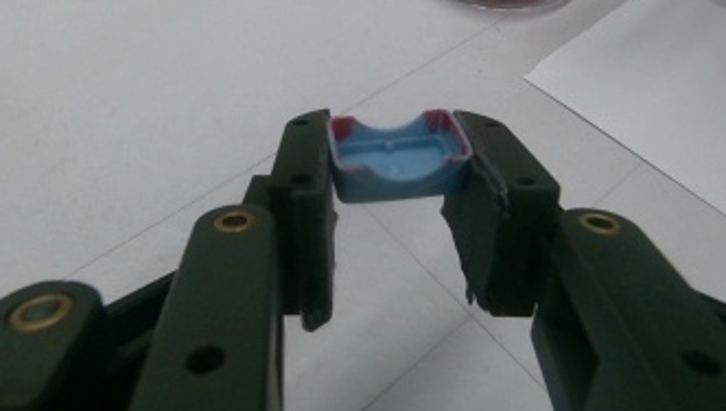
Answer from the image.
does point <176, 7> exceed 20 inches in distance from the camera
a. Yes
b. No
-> b. No
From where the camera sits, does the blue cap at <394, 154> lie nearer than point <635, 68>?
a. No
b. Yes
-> b. Yes
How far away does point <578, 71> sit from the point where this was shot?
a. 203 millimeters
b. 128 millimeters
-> a. 203 millimeters
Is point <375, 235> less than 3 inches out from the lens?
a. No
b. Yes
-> a. No
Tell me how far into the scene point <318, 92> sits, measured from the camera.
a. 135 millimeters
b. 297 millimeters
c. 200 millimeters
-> c. 200 millimeters
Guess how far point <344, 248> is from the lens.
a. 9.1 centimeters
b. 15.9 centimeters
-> b. 15.9 centimeters
